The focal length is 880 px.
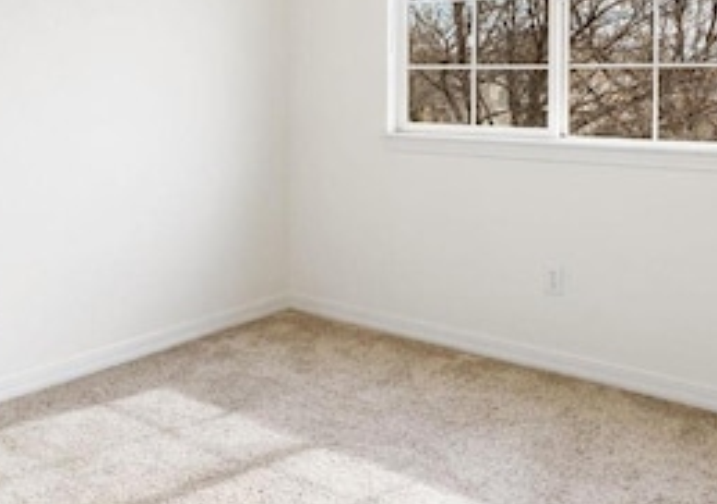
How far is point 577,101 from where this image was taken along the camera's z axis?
11.4 ft

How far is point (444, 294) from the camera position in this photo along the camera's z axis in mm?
3847

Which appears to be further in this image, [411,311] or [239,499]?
[411,311]

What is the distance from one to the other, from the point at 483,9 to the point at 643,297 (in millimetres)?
1358

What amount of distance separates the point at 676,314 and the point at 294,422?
1403 millimetres

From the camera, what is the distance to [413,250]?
3909 millimetres

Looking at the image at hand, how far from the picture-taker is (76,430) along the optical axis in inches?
117

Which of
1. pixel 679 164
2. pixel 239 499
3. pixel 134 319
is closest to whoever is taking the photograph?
pixel 239 499

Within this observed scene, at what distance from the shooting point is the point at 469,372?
353 cm

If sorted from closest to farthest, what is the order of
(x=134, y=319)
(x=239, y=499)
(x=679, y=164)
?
(x=239, y=499) < (x=679, y=164) < (x=134, y=319)

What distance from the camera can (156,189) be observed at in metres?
3.68

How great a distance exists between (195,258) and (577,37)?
1.88 meters

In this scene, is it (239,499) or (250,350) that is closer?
(239,499)

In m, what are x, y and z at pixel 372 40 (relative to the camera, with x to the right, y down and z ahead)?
(0.06, -0.96, 3.87)

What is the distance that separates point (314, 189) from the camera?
13.9 ft

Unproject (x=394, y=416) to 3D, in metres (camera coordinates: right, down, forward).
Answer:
(0.12, 0.54, 3.10)

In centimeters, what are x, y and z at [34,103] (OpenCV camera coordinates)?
(-118, -55, 317)

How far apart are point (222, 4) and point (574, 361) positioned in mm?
2118

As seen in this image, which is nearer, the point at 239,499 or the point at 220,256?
the point at 239,499

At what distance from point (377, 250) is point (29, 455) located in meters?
1.76

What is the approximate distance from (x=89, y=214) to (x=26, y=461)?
1.02 meters

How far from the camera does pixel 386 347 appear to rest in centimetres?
383

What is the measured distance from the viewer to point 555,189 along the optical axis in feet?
11.3
